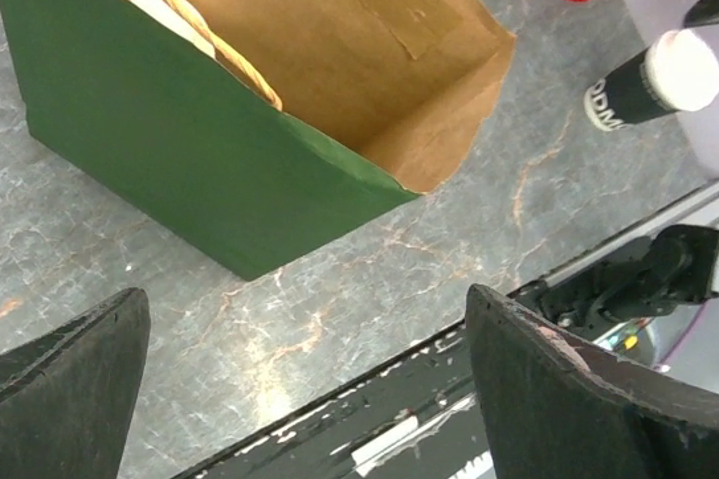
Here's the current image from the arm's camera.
* **the cup at <668, 81> ↔ the green bag at <379, 48> distance:** 421 millimeters
* **distance from camera to the cup at <668, 81>:** 594 millimeters
* **required jaw opening for the cup at <668, 81>:** 74 millimeters
